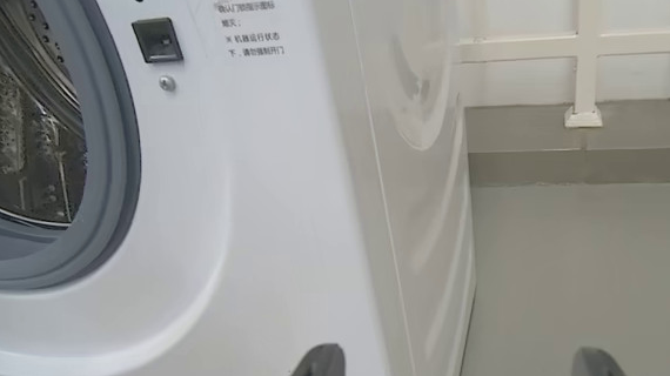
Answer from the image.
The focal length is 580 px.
Q1. Give me the range from the camera to pixel x=347, y=170. Report lengths in millimeters.
A1. 329 mm

Q2. Give me the range from the camera to pixel x=446, y=261. Report lengths in millimeters.
A2. 583 mm

Q3. Give me the range from the camera to pixel x=661, y=196. Report lengths in millimeters.
A3. 966 mm

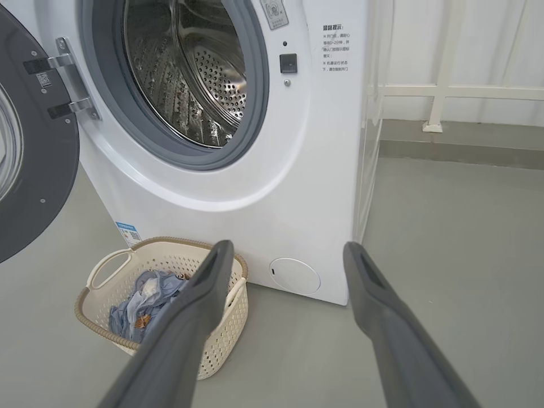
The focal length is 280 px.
Q4. Give me the range from the camera to pixel x=528, y=179. Report lengths in millimeters.
A4. 880 mm

Q5. Give me the range from the camera to pixel x=355, y=233. Report lengths in millimeters.
A5. 458 mm

Q6. Give me the range from the camera to pixel x=354, y=127. Report lengths in millimeters.
A6. 345 mm

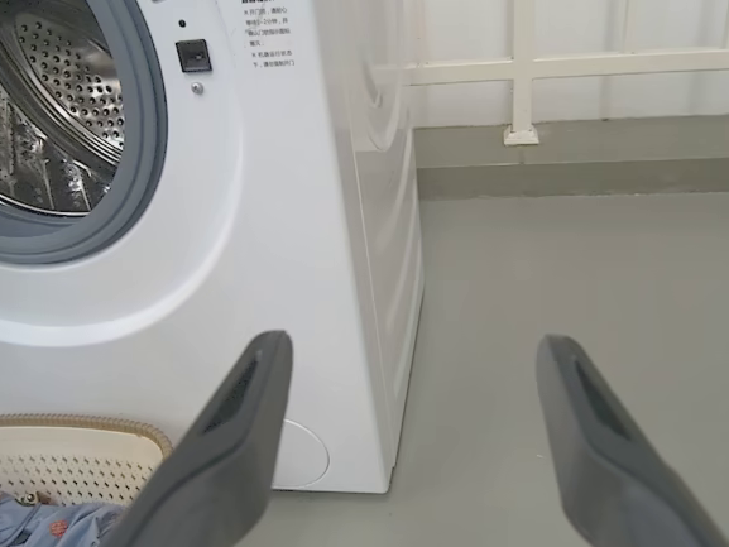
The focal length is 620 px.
Q7. Give me the range from the camera to pixel x=652, y=327. Report lengths in millimeters.
A7. 847 mm

Q8. Give me the range from the camera to pixel x=118, y=250. Report lengths in millimeters.
A8. 550 mm

Q9. Give me the range from the camera to pixel x=348, y=0. Report lengths in millimeters.
A9. 473 mm

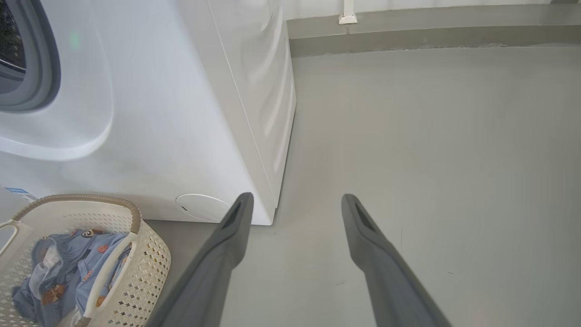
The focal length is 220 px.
Q10. Give me the range from the camera to pixel x=157, y=168. Report lengths in millimeters.
A10. 313 mm

Q11. Give me the range from the camera to pixel x=373, y=163. Report lengths in millimeters.
A11. 514 mm

Q12. Give me the range from the camera to pixel x=296, y=119. Report lengths in millimeters.
A12. 656 mm

